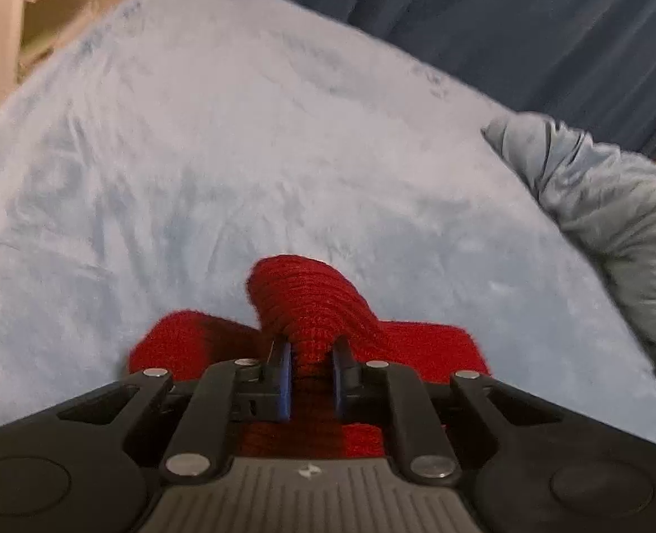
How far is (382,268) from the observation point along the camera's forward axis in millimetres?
421

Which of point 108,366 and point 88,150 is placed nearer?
point 108,366

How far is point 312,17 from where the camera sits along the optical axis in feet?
3.000

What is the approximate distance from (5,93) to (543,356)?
3.166 ft

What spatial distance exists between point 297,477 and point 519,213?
2.448 feet

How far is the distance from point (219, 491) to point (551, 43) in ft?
4.586

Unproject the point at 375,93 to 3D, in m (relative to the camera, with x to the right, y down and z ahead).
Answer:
(0.095, -0.334, 0.759)

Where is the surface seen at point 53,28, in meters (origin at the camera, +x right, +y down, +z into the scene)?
(-0.623, -0.533, 0.678)

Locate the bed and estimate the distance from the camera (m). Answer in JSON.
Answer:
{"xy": [212, 148], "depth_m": 0.420}

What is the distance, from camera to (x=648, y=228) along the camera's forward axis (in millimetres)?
611

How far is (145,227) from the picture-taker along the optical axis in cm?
31.1

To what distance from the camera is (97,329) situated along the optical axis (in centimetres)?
23.9

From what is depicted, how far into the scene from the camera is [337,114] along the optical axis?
61.6 cm

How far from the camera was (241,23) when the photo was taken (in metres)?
0.714

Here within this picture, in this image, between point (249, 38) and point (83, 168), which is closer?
point (83, 168)

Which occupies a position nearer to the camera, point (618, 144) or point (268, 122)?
point (268, 122)

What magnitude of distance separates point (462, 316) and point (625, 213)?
504 millimetres

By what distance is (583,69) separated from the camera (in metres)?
1.080
